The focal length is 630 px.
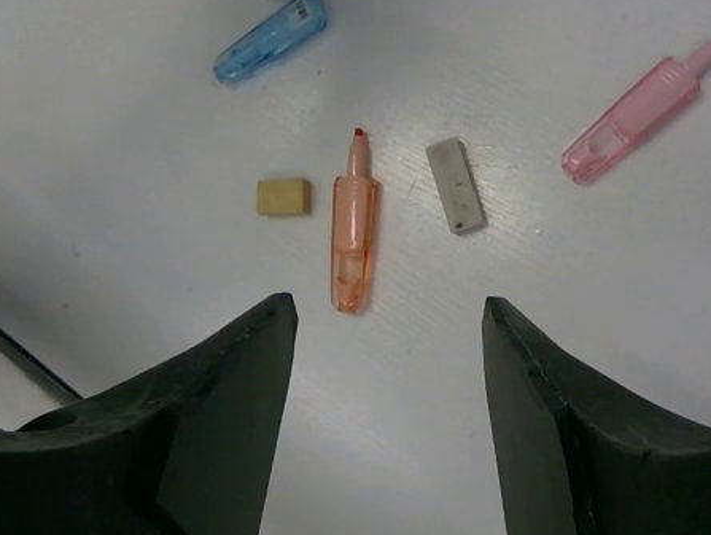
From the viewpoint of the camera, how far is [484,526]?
0.36 meters

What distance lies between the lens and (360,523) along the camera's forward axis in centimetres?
38.9

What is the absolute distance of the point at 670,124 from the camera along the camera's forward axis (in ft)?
1.07

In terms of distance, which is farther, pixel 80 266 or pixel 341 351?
pixel 80 266

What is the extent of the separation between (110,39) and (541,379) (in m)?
0.46

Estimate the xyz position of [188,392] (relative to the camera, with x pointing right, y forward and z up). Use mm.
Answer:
(-23, 91, -17)

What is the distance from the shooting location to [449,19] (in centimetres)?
37.3

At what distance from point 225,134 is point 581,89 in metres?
0.23

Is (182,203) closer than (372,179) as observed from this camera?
No

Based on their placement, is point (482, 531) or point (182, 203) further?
point (182, 203)

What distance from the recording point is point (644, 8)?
0.33 metres

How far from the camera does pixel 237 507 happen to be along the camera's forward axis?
0.359 feet

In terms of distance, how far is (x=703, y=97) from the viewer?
0.32 metres

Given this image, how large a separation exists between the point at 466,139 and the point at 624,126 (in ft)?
0.30

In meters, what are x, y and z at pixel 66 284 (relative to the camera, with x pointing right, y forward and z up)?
(-0.210, 0.474, -0.011)

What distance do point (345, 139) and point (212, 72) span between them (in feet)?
0.37

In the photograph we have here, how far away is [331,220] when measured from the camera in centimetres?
39.9

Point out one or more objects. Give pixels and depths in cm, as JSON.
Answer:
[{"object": "tan block", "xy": [285, 196], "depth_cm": 39.8}, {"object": "grey block", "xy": [455, 185], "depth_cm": 36.1}, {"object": "orange marker", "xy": [352, 234], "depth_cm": 38.0}, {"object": "blue marker", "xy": [271, 37], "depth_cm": 40.2}, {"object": "pink marker", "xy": [643, 112], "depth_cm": 32.2}]
